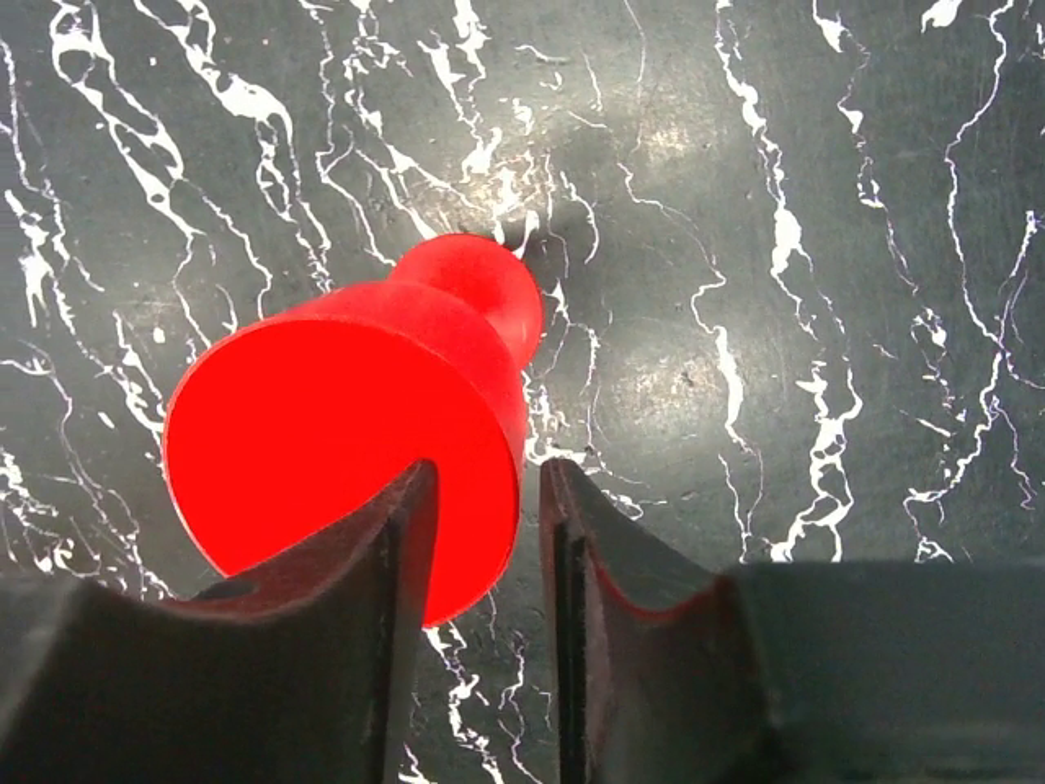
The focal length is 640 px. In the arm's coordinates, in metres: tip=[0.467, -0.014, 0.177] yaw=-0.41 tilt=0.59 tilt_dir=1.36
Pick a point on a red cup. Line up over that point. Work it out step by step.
Red cup: at (314, 404)
Where the gripper would land: (488, 470)
Offset right in the picture ≈ -0.039 m
Offset up in the picture ≈ 0.016 m
Picture right, in the arm's axes = (cos(yaw), sin(yaw)) = (cos(-0.41), sin(-0.41)) = (0.917, -0.399)
Picture up, in the arm's axes = (-sin(yaw), cos(yaw)) = (0.399, 0.917)
Move = offset right * picture right + offset up * picture up = -0.039 * (0.917, -0.399) + 0.016 * (0.399, 0.917) = (-0.029, 0.030) m
Target = tip + move = (0.467, -0.014) + (-0.029, 0.030) = (0.438, 0.016) m
Distance to move = sqrt((-0.029)^2 + 0.030^2) = 0.042 m
Already lined up (within 0.02 m)? 0.042 >= 0.02, so no
